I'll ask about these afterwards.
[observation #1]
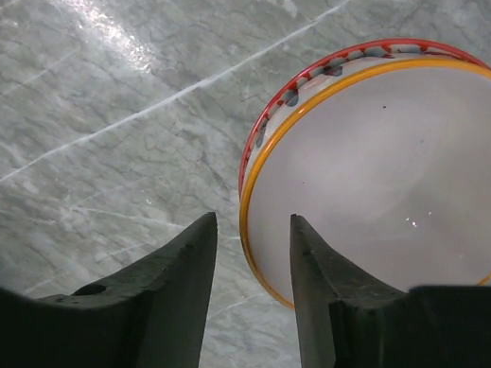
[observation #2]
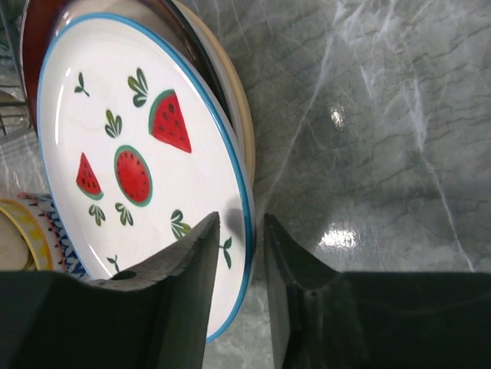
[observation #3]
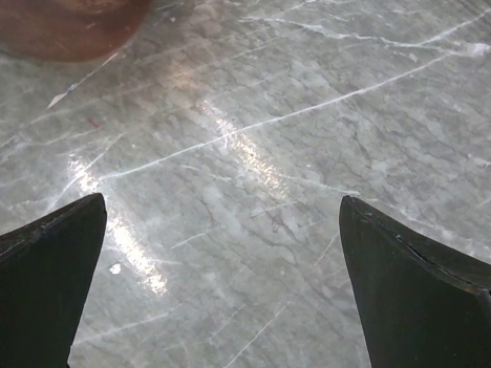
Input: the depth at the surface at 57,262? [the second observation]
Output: I'd say 26.5 centimetres.
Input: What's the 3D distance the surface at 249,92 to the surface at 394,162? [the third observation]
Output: Around 13.9 centimetres.
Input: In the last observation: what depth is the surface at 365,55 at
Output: I'd say 36.7 centimetres.
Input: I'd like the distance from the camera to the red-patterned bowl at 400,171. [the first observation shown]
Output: Estimated at 17.1 centimetres.
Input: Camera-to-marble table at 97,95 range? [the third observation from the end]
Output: I'd say 20.5 centimetres.
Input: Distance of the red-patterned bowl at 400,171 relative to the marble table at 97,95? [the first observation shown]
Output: About 16.2 centimetres.
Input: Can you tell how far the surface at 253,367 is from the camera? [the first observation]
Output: It's roughly 28.5 centimetres from the lens.
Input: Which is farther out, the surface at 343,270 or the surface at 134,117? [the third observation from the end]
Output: The more distant is the surface at 134,117.
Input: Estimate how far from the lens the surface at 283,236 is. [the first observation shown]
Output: Maybe 15.0 centimetres.
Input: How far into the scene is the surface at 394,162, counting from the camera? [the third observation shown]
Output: The camera is 34.0 centimetres from the surface at 394,162.
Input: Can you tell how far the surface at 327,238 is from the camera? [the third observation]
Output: Maybe 33.2 centimetres.
